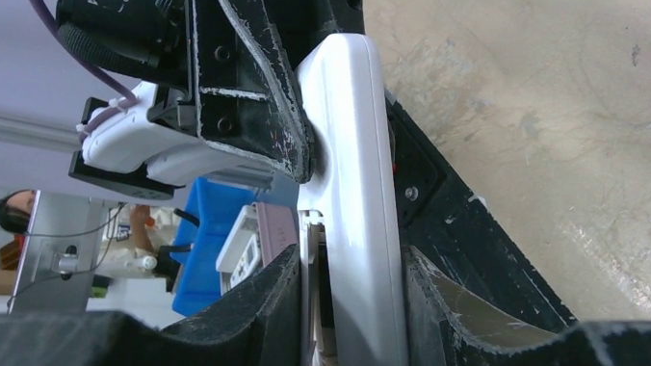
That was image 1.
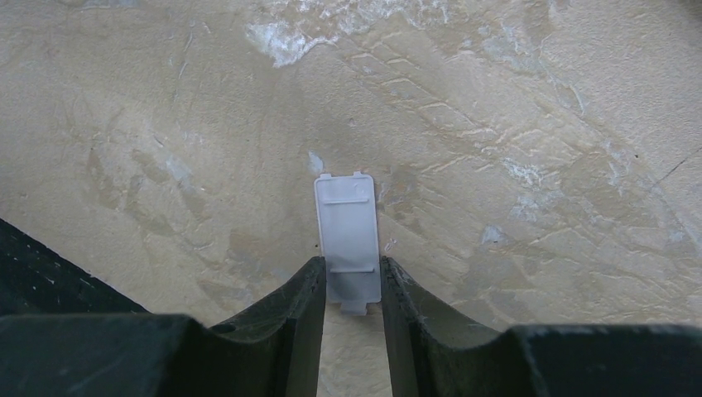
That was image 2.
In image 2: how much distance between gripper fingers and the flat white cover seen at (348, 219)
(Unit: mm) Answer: 20
